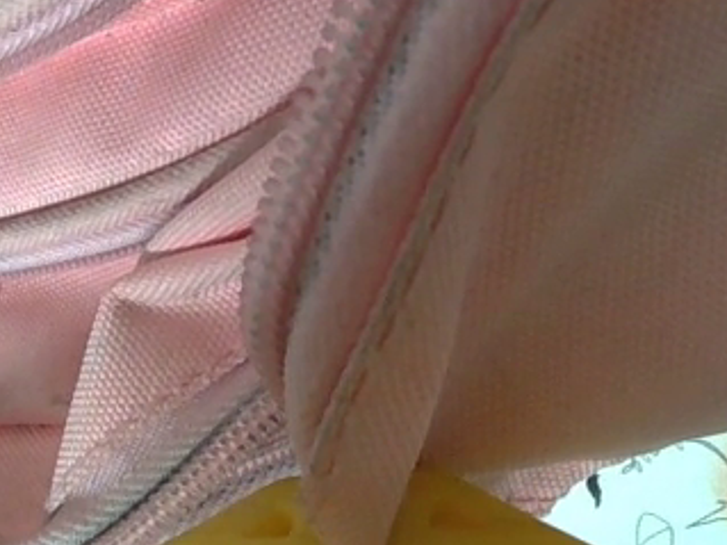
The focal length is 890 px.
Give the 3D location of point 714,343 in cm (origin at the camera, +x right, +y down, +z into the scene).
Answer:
(3.7, 0.7, 9.6)

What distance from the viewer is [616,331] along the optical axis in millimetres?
93

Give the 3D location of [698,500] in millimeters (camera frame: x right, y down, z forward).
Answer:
(50, 34, 136)

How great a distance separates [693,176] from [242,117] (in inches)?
2.17

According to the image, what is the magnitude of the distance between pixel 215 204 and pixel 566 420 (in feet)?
0.172

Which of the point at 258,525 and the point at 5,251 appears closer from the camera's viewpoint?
the point at 258,525

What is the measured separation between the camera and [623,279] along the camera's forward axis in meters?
0.091

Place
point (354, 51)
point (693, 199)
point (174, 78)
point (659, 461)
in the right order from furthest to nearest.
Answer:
point (659, 461), point (174, 78), point (693, 199), point (354, 51)

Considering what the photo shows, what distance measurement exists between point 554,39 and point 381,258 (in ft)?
0.074

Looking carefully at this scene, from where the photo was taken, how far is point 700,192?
3.48 inches

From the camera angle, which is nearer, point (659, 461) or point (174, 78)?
point (174, 78)

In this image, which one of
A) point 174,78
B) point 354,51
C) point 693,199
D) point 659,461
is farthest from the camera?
point 659,461

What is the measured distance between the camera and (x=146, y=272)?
0.121 m

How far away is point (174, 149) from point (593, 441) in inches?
2.52

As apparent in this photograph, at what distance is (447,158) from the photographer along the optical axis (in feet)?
0.232

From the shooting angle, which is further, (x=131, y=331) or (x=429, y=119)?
(x=131, y=331)

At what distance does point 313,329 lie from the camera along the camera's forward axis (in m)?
0.076

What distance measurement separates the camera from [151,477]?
115 mm

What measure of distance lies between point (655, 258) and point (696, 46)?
0.023 meters

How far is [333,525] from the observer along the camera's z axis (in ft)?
0.272

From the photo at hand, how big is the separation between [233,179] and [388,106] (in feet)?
0.169

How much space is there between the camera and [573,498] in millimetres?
148

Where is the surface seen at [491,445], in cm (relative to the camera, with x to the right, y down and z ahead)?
(1.3, 1.8, 9.4)
